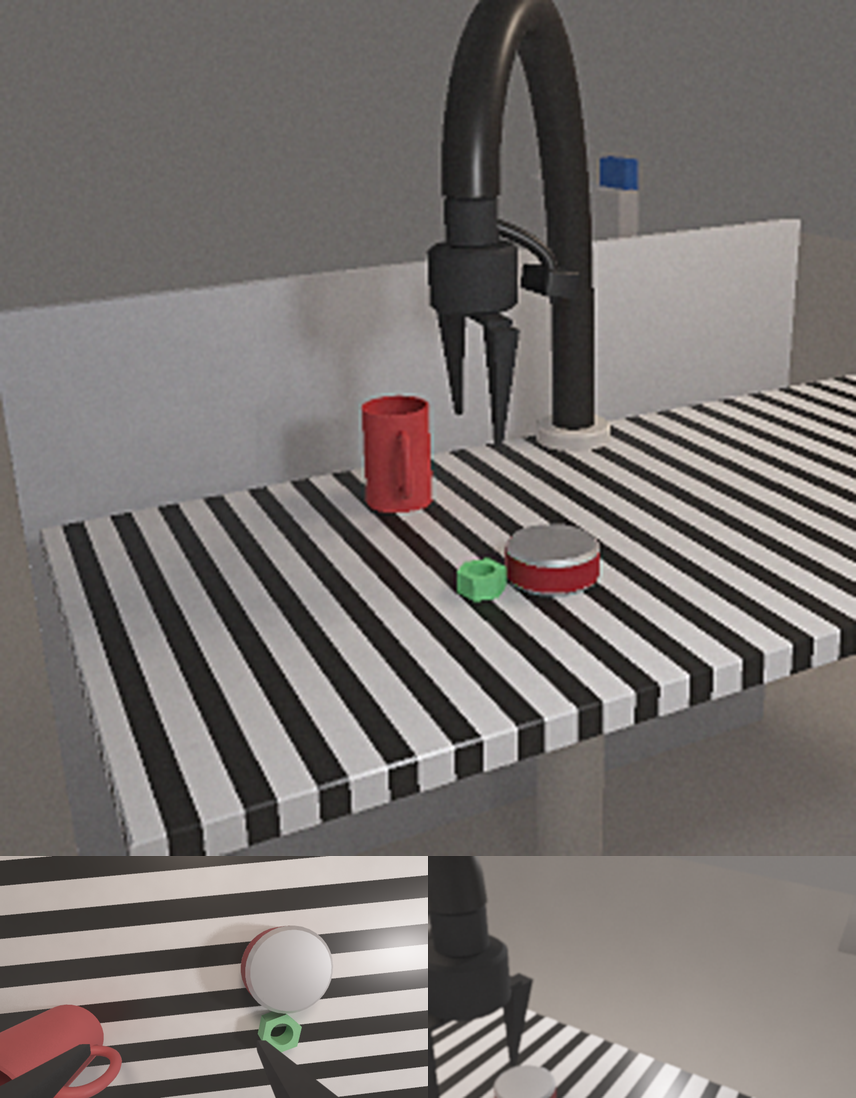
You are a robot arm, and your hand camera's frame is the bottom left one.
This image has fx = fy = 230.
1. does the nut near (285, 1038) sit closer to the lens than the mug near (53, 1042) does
no
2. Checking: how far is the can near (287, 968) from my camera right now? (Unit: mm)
The camera is 210 mm from the can near (287, 968).
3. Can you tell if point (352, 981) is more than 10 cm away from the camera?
yes
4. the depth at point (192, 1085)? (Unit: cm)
The camera is 26.6 cm from point (192, 1085).
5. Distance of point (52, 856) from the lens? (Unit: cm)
Maybe 21.7 cm.
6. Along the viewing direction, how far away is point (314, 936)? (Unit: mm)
Point (314, 936) sits about 206 mm away.
